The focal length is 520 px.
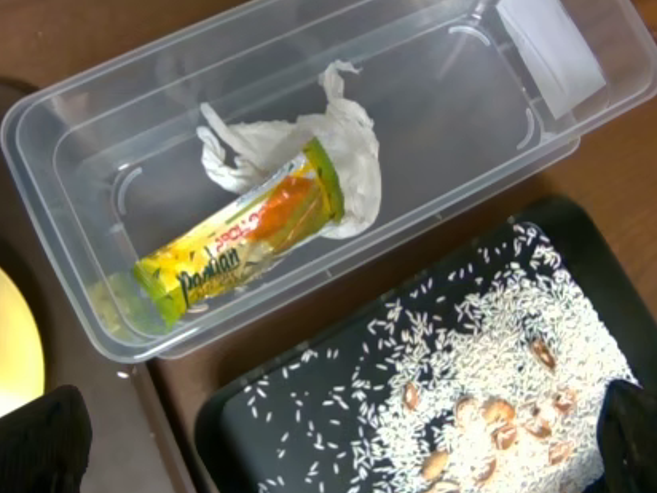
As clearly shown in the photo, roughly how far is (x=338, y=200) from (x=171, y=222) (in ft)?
0.373

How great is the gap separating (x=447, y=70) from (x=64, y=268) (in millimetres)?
281

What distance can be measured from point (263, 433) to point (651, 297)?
280 mm

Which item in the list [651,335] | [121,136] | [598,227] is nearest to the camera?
[121,136]

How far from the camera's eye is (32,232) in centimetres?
32.7

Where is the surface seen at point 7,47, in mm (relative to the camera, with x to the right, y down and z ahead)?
(-217, -135, 348)

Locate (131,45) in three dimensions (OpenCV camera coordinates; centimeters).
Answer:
(-13.6, -13.9, 35.6)

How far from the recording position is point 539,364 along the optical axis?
340 mm

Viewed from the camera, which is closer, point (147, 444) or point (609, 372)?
point (147, 444)

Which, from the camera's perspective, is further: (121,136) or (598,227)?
(598,227)

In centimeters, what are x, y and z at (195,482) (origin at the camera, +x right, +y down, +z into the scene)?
(-8.0, 14.2, 31.1)

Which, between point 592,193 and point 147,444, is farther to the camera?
point 592,193

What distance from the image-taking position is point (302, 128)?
32.0 cm

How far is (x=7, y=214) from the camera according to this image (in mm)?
327

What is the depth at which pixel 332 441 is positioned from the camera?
0.322 metres

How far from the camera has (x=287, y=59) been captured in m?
0.326

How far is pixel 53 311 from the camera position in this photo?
32.0cm

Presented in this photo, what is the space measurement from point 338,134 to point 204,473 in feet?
0.725

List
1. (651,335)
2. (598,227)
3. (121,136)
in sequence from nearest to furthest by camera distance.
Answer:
(121,136)
(651,335)
(598,227)

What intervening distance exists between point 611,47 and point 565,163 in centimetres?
9.6

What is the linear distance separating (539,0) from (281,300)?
0.251m

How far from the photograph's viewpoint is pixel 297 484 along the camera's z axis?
317 millimetres

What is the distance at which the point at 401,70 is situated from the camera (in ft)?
1.197
